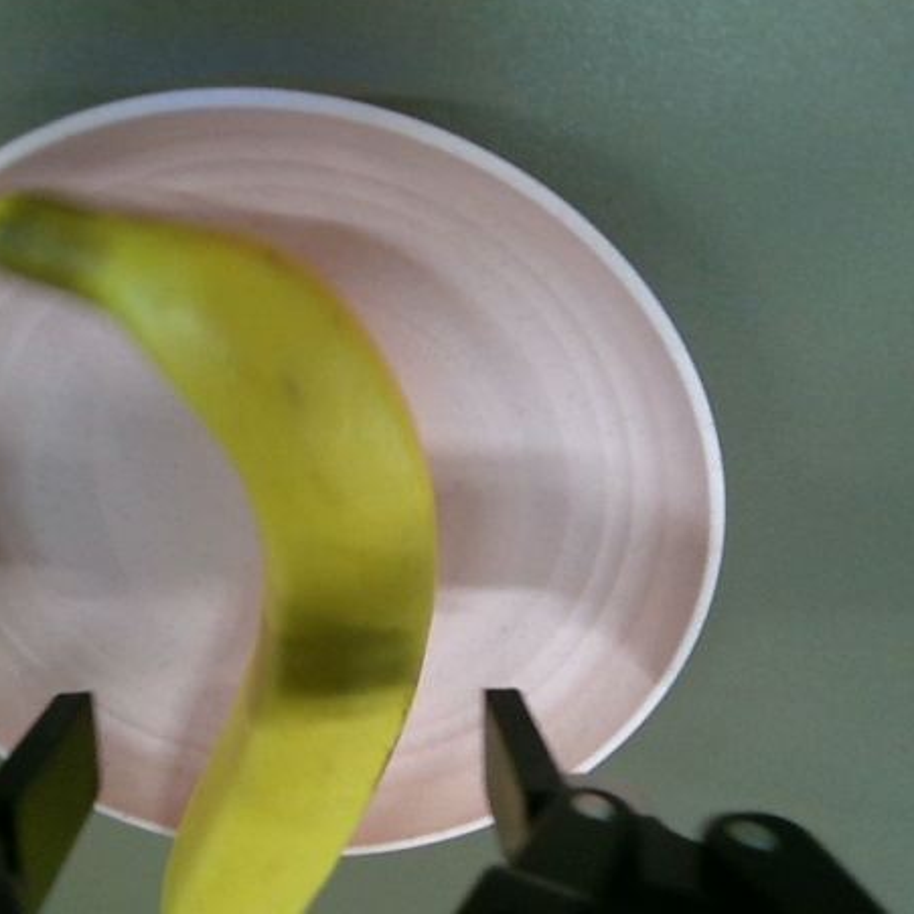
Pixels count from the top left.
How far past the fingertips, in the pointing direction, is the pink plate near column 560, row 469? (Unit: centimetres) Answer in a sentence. The pink plate near column 560, row 469 lies ahead of the gripper tips, along the gripper axis, by 1.8 cm.
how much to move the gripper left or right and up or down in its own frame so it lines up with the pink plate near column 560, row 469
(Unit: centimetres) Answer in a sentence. In gripper coordinates, pointing the fingers straight at the pink plate near column 560, row 469 calls for a shift of 6.0 cm right and 4.9 cm up.
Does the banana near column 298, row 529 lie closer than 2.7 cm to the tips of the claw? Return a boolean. false
